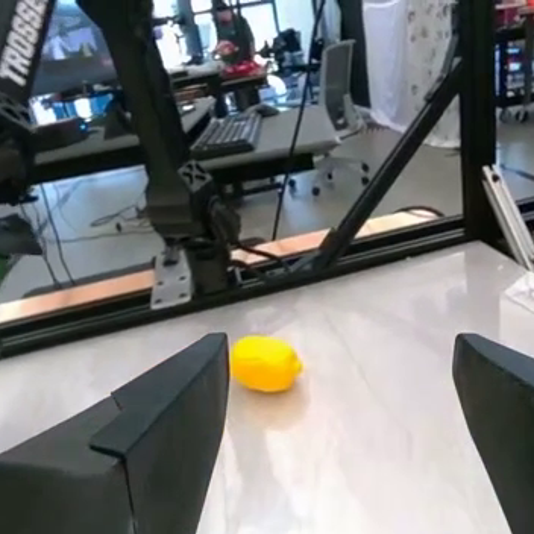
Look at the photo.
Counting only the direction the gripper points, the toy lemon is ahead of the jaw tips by 0.288 metres.
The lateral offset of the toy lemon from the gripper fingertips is 0.044 metres to the left.
